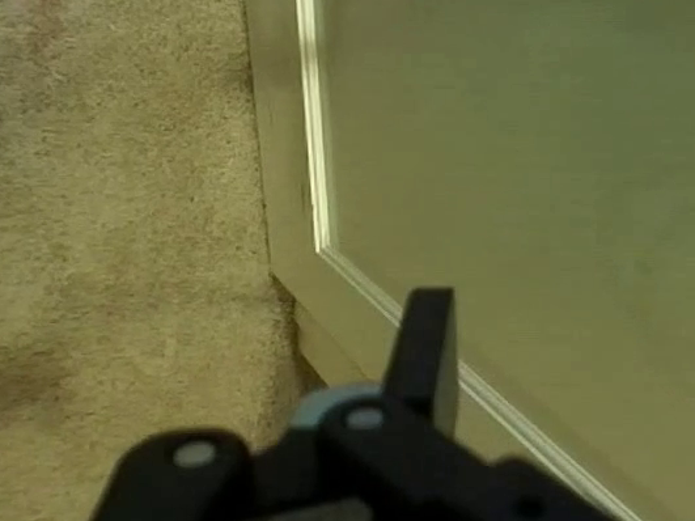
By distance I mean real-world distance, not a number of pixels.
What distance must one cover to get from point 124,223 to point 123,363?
8.14 inches

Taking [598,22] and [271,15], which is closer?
[598,22]

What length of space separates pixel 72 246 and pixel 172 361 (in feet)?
0.734

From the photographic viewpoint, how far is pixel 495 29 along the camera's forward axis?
0.726m

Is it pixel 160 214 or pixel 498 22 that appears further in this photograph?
pixel 160 214

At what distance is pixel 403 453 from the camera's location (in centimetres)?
11.1

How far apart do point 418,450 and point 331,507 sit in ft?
0.045

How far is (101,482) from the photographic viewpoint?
1490mm

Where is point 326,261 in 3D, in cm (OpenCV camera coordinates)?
(-2.3, 0.0, 122.3)

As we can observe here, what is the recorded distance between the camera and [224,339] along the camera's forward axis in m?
1.476

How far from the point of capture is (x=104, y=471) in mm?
1487

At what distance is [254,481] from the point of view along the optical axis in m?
0.116

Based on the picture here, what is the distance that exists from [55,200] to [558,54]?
84.8cm

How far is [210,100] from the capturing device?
1343mm

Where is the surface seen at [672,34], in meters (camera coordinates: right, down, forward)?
(0.187, -0.131, 0.530)

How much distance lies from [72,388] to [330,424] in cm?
136.5

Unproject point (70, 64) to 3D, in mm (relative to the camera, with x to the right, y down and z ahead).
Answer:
(-336, -245, 1270)

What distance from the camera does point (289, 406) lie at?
155.3cm

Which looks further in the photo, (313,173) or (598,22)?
(313,173)

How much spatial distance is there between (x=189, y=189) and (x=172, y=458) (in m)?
1.286

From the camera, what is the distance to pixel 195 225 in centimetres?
140.1
